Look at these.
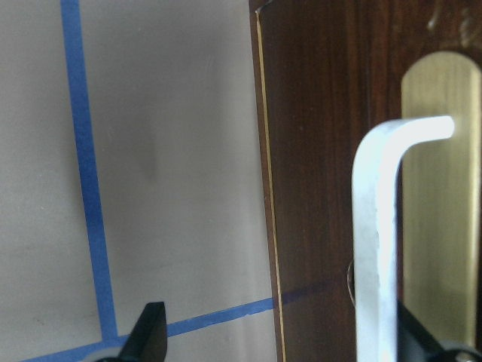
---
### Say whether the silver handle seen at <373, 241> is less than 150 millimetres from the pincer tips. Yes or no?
yes

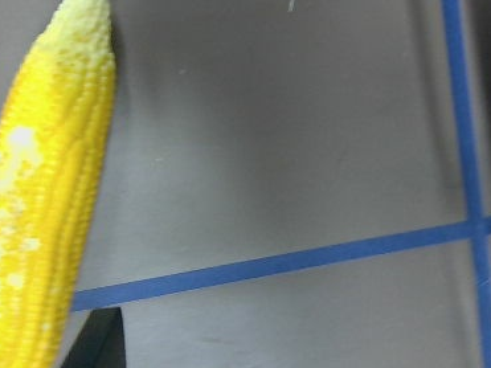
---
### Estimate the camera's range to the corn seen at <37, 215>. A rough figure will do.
256 millimetres, roughly.

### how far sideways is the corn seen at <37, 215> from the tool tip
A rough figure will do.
Looks like 105 millimetres to the left.

